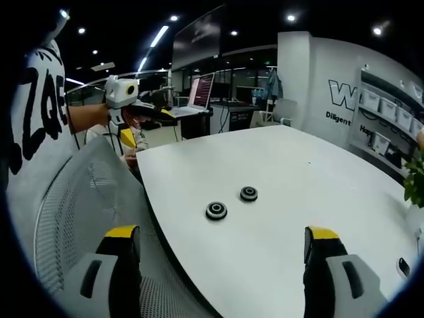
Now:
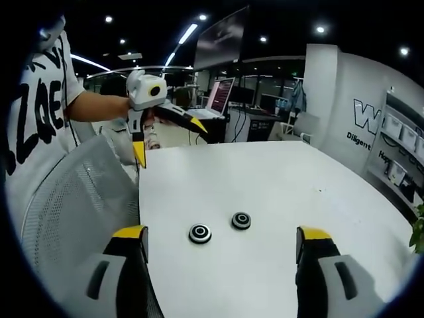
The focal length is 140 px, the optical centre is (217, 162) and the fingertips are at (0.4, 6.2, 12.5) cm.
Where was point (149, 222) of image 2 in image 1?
[163, 210]
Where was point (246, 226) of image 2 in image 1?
[254, 197]
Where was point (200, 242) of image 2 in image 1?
[217, 218]
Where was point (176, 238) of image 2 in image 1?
[195, 218]
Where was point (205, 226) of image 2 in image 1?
[219, 203]
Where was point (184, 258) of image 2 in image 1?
[207, 235]
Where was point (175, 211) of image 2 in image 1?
[186, 195]
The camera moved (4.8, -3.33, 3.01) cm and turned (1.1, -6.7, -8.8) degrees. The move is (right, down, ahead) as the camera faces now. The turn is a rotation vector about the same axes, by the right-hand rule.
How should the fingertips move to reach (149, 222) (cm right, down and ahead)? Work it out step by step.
Same point in image 1: (163, 210)
Lens distortion: too large to triangulate
Estimated depth ≈ 26.1 cm
Right of the camera ≈ -15.0 cm
Down from the camera ≈ 13.0 cm
From the fingertips = (right, down, depth) - fingertips = (-15.0, 13.0, 26.1) - (0.4, 6.2, 12.5) = (-15.4, 6.8, 13.6) cm
Between the fingers? no
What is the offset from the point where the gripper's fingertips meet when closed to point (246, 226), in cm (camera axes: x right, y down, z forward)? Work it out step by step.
Same point in image 1: (254, 197)
Lens distortion: small
Without the rotation = (254, 197) rotated by (-1.1, 6.7, 8.8) degrees = (266, 208)
Shift in x = 266 - 246 = 20 px
Pixels from centre = 266 - 217 = 49 px
Depth = (focal length · move right - pixels from centre · move ahead) / shift = (140 · 4.8 - 49 · 3.01) / 20 = (672 - 147.49) / 20 = 524.51 / 20 = 26.2 cm
Right of the camera ≈ 5.9 cm
Down from the camera ≈ 13.0 cm
From the fingertips = (right, down, depth) - fingertips = (5.9, 13.0, 26.2) - (0.4, 6.2, 12.5) = (5.5, 6.8, 13.7) cm
Between the fingers? no
